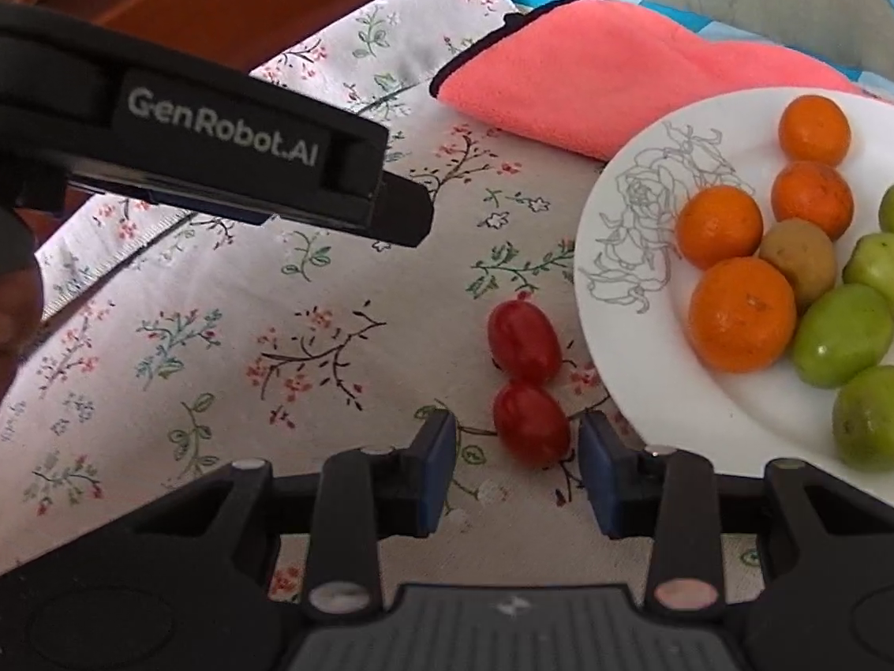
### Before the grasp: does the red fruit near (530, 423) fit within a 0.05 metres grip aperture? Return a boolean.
True

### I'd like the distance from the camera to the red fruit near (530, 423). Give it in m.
Seen from the camera, the red fruit near (530, 423) lies at a depth of 0.162 metres.

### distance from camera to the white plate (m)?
From the lens, the white plate is about 0.201 metres away.

